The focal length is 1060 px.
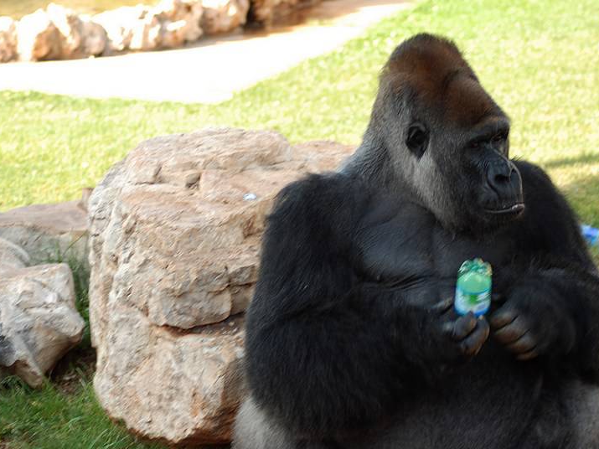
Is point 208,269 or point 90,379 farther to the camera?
point 90,379

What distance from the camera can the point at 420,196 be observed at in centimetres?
324

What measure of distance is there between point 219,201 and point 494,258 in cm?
134

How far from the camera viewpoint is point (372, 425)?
318cm

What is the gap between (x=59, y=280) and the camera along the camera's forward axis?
4.86 metres

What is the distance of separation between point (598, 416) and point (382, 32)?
373 inches

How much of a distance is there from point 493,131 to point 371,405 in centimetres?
86

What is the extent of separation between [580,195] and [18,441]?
13.4ft

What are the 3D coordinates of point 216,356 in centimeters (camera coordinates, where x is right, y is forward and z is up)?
(-29, 376, -47)

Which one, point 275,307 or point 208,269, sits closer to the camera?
point 275,307

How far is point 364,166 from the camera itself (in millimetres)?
3354

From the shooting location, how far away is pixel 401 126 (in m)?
3.22

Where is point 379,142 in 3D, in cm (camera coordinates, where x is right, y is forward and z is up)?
(25, 334, 26)

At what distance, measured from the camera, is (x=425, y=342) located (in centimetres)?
290

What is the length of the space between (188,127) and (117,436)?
16.6ft

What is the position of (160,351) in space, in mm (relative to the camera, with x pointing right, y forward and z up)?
(-513, 3915, -468)

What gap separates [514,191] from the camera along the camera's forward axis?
300 centimetres

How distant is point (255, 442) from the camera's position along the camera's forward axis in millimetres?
3445

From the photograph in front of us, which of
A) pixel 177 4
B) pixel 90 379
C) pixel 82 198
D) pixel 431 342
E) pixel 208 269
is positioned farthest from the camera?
pixel 177 4

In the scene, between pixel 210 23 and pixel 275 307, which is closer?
pixel 275 307

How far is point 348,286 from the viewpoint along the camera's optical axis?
3127 mm

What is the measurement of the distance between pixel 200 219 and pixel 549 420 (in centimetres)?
151

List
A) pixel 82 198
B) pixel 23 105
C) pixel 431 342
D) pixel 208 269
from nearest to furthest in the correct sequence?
pixel 431 342 < pixel 208 269 < pixel 82 198 < pixel 23 105
